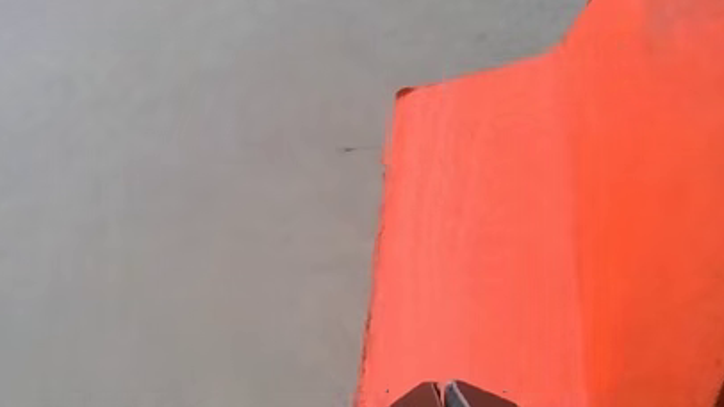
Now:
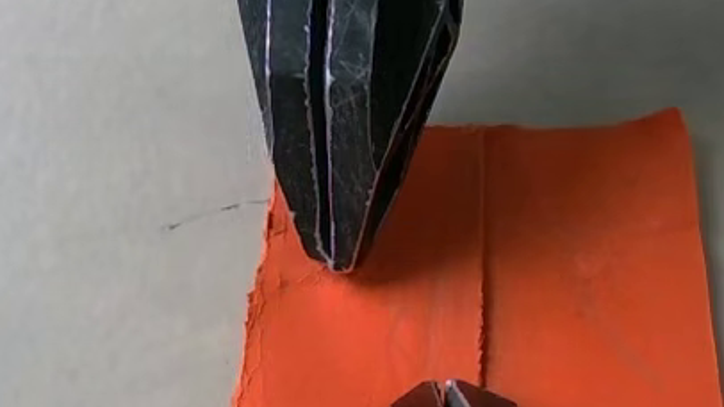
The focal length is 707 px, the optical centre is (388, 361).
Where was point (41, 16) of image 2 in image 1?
out of view
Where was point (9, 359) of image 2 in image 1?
[186, 223]
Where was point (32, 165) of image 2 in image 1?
[228, 78]
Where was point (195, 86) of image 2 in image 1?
[377, 53]
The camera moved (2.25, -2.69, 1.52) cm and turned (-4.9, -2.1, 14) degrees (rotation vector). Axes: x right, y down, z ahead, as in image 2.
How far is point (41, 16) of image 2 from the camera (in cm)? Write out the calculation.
Same point in image 1: out of view, so can't triangulate
Estimated depth ≈ 14.9 cm
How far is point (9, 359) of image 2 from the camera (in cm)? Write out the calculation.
Same point in image 1: (186, 223)
Lens distortion: small
Corrected for the turn = (186, 223) rotated by (4.9, 2.1, -14) degrees = (175, 212)
Disparity in x = 175 - 9 = 166 px
Pixels from centre = 175 - 388 = -213 px
Depth = (focal length · move right - pixels from centre · move ahead) / disparity = (707 · 2.25 - (-213) · 1.52) / 166 = (1590.75 - (-323.76)) / 166 = 1914.51 / 166 = 11.5 cm
